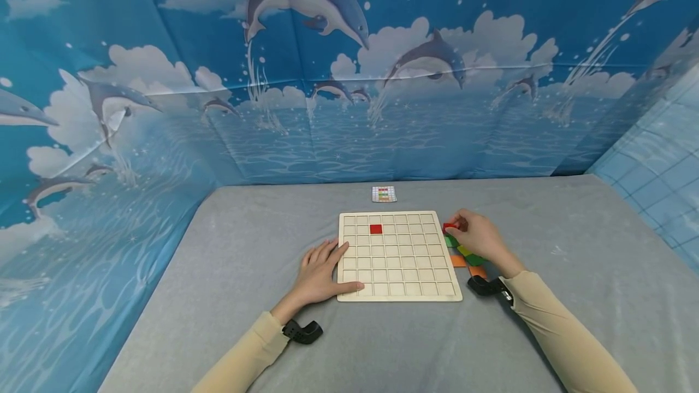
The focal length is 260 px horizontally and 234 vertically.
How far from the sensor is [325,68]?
461mm

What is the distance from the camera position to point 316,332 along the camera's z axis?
1.395 feet

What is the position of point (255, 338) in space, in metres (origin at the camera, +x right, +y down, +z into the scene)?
(-0.129, 0.241, 0.396)

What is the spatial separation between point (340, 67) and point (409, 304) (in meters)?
0.482

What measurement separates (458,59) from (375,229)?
390 mm

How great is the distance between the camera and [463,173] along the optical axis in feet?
2.223

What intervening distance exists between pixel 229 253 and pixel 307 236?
0.178 metres

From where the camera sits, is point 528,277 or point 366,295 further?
point 366,295

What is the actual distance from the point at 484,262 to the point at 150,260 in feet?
2.218

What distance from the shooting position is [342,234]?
0.577 meters

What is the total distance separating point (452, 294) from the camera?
1.517 feet

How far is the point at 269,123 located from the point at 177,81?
178 millimetres

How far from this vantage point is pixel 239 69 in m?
0.456

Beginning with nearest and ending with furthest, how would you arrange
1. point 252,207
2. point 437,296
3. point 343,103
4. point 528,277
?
point 528,277 < point 437,296 < point 343,103 < point 252,207

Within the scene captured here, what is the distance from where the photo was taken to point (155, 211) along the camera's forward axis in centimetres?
54.0

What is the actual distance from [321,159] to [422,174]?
274 mm

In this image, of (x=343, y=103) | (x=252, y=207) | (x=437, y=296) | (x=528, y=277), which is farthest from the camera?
(x=252, y=207)

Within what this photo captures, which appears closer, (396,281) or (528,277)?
(528,277)

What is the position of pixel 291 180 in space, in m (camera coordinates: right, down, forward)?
(-0.133, -0.047, 0.704)

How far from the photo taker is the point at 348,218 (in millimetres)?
608

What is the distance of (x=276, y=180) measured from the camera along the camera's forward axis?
0.705 metres

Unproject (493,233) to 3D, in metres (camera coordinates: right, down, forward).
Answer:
(0.267, 0.072, 0.450)

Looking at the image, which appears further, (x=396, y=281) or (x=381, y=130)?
(x=381, y=130)
